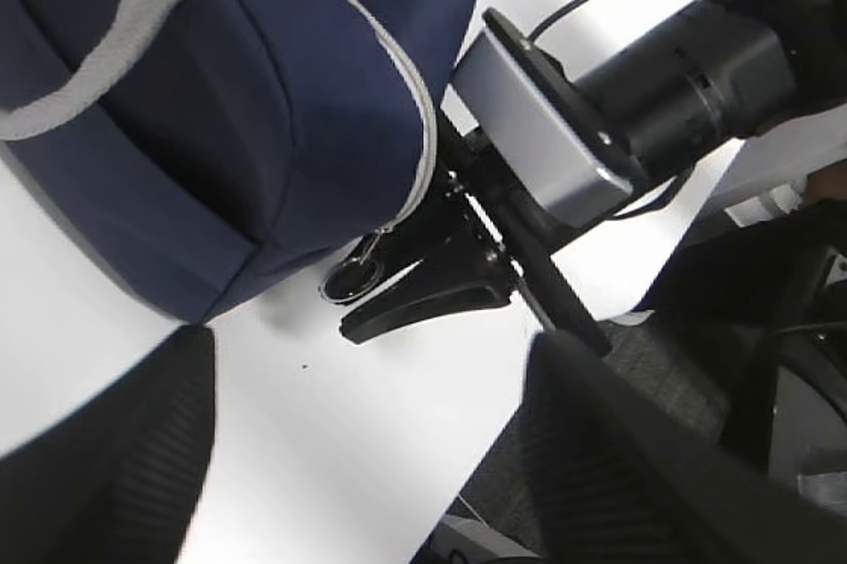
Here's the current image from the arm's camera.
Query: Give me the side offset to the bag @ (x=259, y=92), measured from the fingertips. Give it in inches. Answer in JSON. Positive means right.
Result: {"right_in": -1.2}
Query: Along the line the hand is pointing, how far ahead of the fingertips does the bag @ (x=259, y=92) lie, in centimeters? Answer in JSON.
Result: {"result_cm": 8.9}
